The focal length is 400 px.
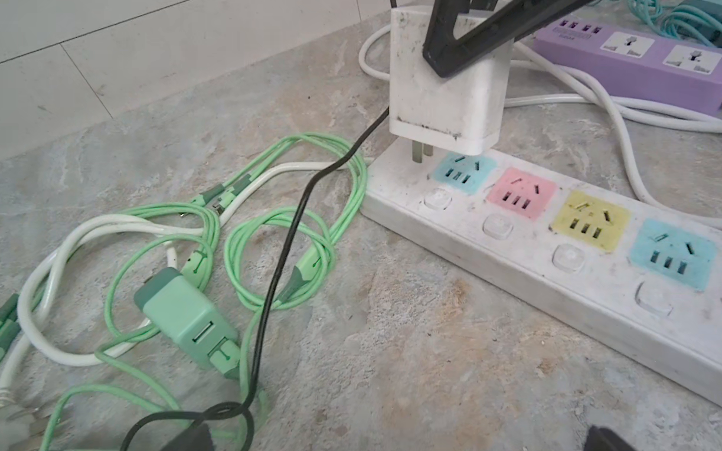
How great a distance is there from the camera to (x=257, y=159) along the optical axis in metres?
0.35

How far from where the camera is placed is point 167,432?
226 millimetres

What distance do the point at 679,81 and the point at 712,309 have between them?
0.649 ft

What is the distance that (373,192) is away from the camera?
266 millimetres

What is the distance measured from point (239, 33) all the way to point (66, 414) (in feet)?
1.36

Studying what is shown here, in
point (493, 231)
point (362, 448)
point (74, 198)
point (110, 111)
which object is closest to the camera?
point (362, 448)

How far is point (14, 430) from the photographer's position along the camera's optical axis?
22.7 cm

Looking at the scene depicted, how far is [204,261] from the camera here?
0.937 feet

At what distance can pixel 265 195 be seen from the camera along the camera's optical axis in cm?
33.4

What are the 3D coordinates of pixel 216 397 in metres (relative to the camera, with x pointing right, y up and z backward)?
(-0.079, -0.090, -0.232)

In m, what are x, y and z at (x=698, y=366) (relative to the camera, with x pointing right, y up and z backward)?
(0.153, -0.060, -0.165)

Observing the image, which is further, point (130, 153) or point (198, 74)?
point (198, 74)

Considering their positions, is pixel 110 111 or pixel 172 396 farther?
pixel 110 111

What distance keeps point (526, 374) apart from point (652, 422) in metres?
0.06

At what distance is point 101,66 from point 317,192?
325mm

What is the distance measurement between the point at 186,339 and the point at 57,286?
13.4 cm

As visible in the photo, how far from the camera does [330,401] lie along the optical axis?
216mm

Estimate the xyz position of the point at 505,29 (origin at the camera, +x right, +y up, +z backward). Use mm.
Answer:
(54, 68, -143)

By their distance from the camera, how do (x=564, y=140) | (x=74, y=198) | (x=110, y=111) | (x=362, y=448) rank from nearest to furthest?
(x=362, y=448)
(x=564, y=140)
(x=74, y=198)
(x=110, y=111)

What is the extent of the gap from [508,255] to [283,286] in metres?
0.15

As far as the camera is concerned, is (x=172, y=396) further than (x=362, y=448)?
Yes

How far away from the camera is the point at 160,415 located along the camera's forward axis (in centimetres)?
22.3

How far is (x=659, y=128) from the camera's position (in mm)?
293
